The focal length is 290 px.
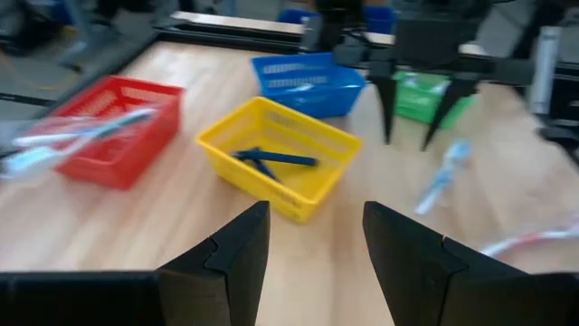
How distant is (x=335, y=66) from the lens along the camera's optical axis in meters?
0.497

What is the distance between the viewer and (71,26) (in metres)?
2.570

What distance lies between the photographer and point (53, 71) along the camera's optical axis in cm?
212.4

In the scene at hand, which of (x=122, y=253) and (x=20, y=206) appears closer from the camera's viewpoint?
(x=122, y=253)

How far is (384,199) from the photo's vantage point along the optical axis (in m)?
0.341

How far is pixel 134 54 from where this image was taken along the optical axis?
54.5cm

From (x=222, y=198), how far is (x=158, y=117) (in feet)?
0.405

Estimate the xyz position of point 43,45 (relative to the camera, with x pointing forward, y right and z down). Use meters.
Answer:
(2.385, -2.040, -0.986)

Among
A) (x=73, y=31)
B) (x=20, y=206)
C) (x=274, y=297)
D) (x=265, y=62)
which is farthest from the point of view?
(x=73, y=31)

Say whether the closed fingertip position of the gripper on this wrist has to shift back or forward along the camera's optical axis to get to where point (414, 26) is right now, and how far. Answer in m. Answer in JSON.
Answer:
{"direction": "forward", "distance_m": 0.116}

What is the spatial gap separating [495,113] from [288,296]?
0.469 m

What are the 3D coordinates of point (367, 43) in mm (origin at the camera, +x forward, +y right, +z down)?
(609, 158, -256)

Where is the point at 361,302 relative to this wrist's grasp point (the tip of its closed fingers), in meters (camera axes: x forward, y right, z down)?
(0.146, 0.051, 0.100)

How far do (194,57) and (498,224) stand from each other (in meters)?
0.561

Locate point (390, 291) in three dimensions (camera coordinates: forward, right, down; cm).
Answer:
(8.5, 2.9, 3.6)

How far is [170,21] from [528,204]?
0.738 m

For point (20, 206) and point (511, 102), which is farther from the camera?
point (511, 102)

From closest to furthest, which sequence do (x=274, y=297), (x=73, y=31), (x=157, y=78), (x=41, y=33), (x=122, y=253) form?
(x=274, y=297)
(x=122, y=253)
(x=157, y=78)
(x=41, y=33)
(x=73, y=31)

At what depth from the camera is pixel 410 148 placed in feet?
1.350

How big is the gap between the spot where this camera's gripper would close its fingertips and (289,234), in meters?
0.198

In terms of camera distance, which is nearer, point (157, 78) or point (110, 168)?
point (110, 168)

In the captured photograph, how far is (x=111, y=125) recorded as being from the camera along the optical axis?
12.89 inches

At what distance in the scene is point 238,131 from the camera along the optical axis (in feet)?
1.188

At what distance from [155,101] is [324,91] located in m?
0.232

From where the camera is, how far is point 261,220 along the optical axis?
89mm

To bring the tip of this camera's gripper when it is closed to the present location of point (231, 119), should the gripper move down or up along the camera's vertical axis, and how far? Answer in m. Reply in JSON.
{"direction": "up", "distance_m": 0.074}

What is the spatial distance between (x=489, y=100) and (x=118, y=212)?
0.608 m
